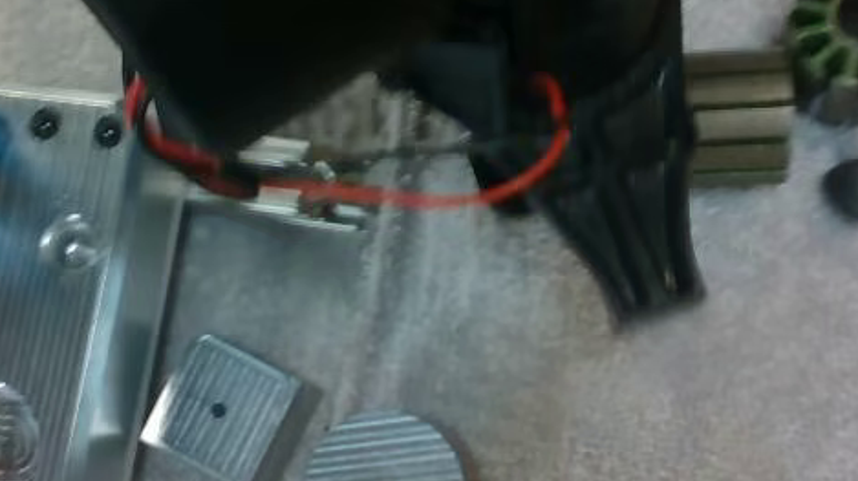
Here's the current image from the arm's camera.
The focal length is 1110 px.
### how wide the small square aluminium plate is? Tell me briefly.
Something like 4.4 centimeters.

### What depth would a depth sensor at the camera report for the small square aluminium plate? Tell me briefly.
Close to 34.7 centimeters.

